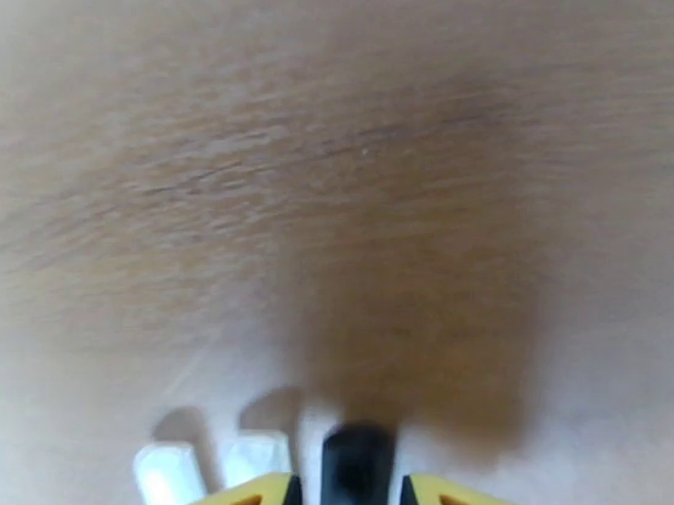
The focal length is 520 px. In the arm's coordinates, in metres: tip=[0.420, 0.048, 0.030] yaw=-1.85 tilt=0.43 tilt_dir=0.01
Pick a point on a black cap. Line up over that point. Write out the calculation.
Black cap: pixel (358, 465)
Where the gripper would land: (379, 458)
Error right in the picture ≈ -0.005 m
Error up in the picture ≈ -0.001 m
Picture right, in the arm's axes = (cos(yaw), sin(yaw)) = (cos(-1.85), sin(-1.85)) = (-0.276, -0.961)
Picture up, in the arm's axes = (-sin(yaw), cos(yaw)) = (0.961, -0.276)
Move = error right × picture right + error up × picture up = -0.005 × (-0.276, -0.961) + (-0.001) × (0.961, -0.276) = (0.000, 0.005) m
Goal = tip + move = (0.420, 0.048) + (0.000, 0.005) = (0.420, 0.053) m
Distance to move = √(0.000² + 0.005²) = 0.005 m
Lined up before moving (within 0.02 m)? 0.005 < 0.02, so yes
